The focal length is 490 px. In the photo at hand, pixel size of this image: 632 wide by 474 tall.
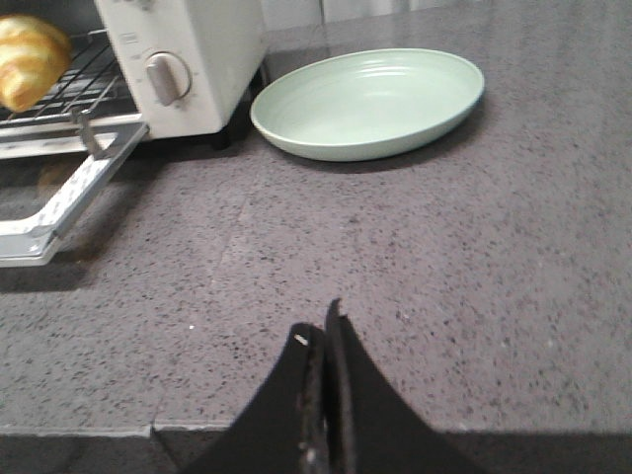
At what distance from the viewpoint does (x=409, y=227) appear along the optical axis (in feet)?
1.00

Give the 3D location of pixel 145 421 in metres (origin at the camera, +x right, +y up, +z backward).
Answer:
(-0.077, -0.089, -0.224)

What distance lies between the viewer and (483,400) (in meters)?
0.20

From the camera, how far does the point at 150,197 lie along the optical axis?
1.283 ft

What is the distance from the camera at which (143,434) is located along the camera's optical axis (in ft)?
0.72

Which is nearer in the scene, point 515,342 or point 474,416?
point 474,416

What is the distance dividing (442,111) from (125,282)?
0.28 metres

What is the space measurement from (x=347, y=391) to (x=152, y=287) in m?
0.24

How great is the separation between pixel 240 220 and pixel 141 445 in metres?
0.16

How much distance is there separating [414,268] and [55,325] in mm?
211

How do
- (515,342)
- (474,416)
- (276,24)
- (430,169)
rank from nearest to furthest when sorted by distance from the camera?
1. (474,416)
2. (515,342)
3. (430,169)
4. (276,24)

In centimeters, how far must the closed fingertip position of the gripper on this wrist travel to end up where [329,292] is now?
15.3

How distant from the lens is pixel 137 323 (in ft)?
0.91

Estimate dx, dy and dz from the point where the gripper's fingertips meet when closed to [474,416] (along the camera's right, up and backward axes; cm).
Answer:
(6.2, -4.5, -8.2)

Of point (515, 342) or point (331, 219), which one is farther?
point (331, 219)

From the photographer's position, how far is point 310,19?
72.0 centimetres

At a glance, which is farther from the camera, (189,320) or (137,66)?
(137,66)

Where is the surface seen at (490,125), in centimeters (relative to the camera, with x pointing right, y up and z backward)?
(14.1, 7.9, -38.8)

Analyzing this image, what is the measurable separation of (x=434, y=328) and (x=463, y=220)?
0.09 meters

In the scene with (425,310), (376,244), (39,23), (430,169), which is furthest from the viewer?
(39,23)

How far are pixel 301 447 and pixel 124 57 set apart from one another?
1.211 feet

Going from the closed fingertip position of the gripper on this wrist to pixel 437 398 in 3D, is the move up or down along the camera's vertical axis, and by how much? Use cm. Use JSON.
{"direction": "down", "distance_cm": 4.1}

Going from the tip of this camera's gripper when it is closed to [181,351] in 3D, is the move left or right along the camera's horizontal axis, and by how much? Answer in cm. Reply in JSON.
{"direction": "left", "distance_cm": 7.2}

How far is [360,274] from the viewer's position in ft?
0.91

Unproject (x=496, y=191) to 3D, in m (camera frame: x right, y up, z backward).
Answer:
(0.119, 0.022, -0.318)

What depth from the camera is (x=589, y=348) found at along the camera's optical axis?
0.21m

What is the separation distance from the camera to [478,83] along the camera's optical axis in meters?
0.40
